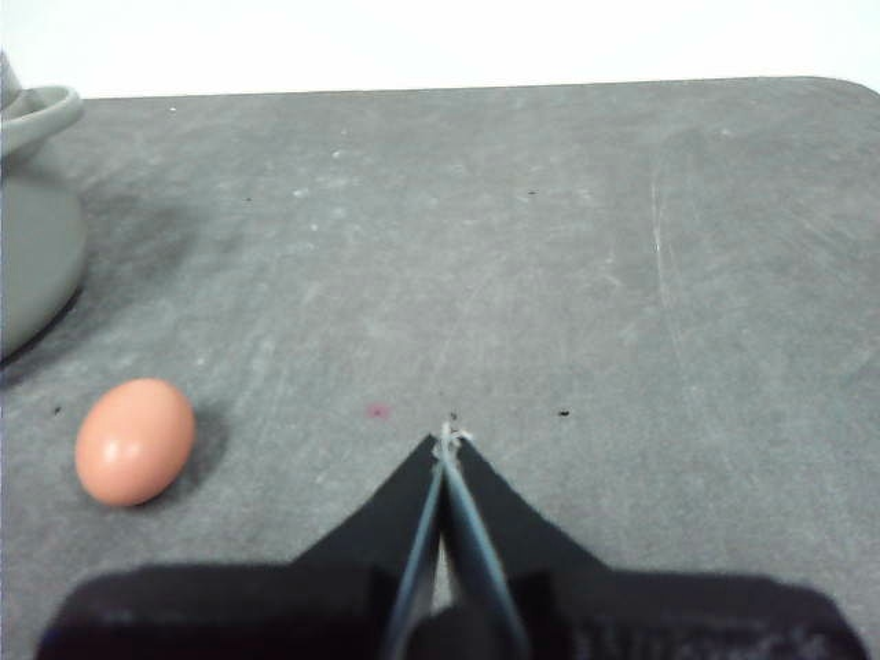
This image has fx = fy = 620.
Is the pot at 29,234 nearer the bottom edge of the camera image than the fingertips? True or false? False.
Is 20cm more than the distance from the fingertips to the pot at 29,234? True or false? False.
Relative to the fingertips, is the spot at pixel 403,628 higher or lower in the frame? Lower.
